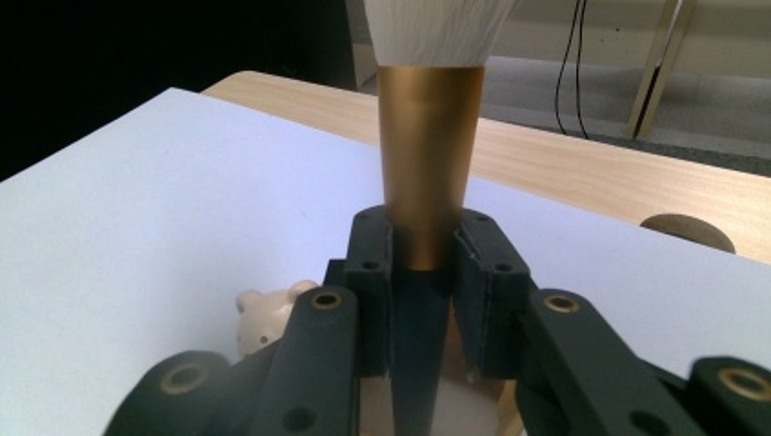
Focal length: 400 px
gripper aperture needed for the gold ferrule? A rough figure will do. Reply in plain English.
The gold ferrule: about 18 millimetres.
